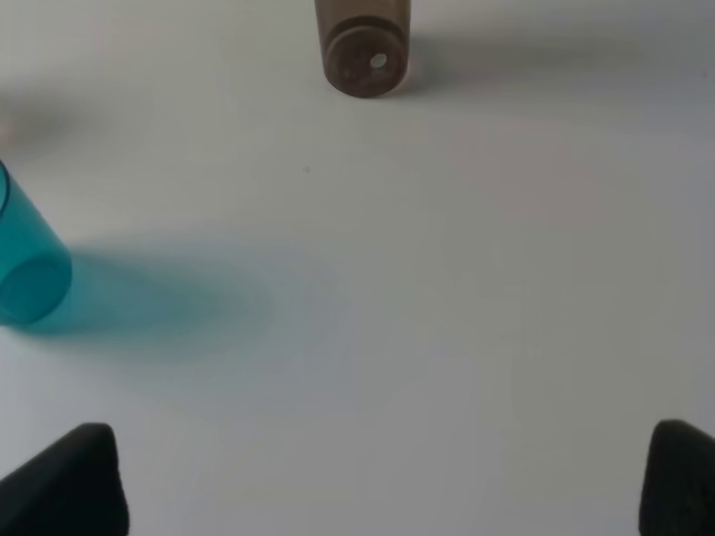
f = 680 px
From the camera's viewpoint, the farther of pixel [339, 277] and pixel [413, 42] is pixel [413, 42].
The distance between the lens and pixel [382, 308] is 406 mm.
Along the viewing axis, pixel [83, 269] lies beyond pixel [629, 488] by 57 mm.
